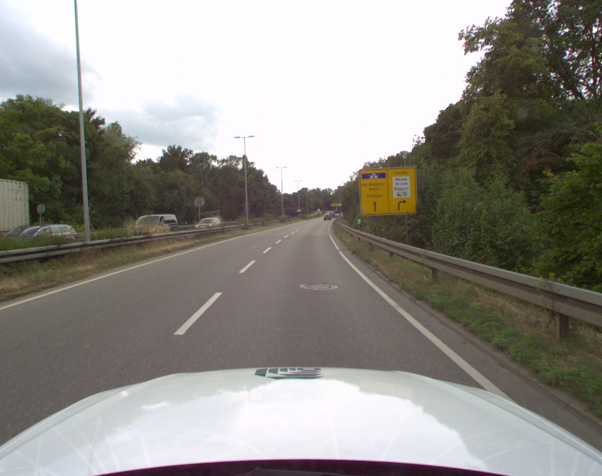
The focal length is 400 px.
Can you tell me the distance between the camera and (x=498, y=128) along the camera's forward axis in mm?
20858

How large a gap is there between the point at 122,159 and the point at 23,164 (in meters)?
21.0

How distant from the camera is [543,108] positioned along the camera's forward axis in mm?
22171

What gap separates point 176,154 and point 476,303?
230 ft

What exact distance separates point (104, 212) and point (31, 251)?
37.5 m

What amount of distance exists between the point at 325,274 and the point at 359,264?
8.76 ft

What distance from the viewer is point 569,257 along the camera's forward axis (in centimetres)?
975

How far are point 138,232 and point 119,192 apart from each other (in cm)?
3068

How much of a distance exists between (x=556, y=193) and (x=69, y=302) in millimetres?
11019

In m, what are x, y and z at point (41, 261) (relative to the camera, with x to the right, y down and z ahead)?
(-7.40, 0.64, 11.15)

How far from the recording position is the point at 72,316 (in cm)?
631

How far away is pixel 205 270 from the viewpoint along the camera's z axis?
1186 centimetres

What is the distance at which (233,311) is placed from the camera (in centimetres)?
667

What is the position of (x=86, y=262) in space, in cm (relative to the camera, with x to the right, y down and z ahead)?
(-719, 79, 1319)

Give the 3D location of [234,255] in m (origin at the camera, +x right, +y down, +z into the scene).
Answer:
(-2.73, 0.69, 16.13)

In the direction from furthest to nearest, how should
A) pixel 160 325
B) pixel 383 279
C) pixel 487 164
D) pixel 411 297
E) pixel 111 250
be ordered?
pixel 487 164 → pixel 111 250 → pixel 383 279 → pixel 411 297 → pixel 160 325

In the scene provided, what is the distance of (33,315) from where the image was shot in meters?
6.35

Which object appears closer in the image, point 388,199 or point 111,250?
point 111,250

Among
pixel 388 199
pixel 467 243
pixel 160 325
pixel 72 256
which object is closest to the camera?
pixel 160 325

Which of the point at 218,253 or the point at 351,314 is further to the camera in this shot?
the point at 218,253

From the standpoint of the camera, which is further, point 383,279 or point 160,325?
point 383,279

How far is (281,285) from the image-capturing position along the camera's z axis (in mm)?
9206

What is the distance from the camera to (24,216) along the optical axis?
63.6ft
